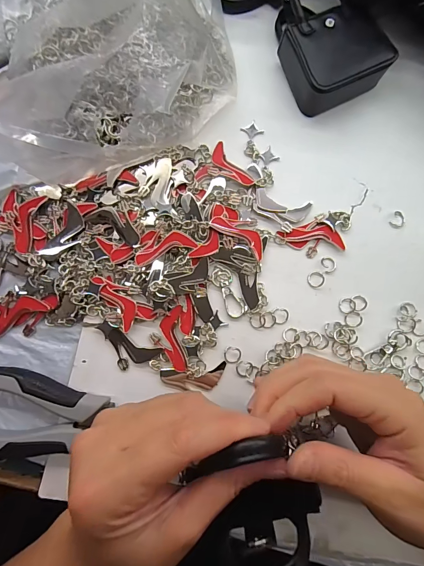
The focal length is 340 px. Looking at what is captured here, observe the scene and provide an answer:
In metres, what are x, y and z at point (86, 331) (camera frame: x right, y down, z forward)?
(-0.091, 0.035, 0.256)

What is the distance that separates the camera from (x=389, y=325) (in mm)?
251

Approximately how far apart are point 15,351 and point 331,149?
290mm

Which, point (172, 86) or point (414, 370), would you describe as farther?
point (172, 86)

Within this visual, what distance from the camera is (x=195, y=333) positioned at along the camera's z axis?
0.825ft

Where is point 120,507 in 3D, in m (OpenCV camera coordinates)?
(-0.036, 0.088, 0.138)

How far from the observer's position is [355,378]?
173 mm

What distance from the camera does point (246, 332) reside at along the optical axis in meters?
0.25

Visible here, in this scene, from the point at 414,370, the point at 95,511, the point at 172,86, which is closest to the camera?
the point at 95,511

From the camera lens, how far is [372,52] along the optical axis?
25.0 centimetres

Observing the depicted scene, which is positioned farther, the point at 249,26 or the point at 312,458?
the point at 249,26

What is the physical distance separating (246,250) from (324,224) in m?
0.07

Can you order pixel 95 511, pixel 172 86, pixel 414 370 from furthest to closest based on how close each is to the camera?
pixel 172 86
pixel 414 370
pixel 95 511

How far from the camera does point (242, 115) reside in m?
0.28

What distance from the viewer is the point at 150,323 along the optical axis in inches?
10.09

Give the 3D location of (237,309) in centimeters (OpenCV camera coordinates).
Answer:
(2.0, 1.9, 25.5)

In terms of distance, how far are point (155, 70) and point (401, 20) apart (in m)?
0.23

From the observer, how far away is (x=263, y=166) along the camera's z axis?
0.891 ft

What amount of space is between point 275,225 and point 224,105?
110 millimetres

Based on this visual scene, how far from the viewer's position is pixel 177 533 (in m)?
0.15

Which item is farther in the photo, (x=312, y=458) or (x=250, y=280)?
(x=250, y=280)

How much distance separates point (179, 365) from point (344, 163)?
0.21 meters

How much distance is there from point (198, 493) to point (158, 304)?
12.9 cm
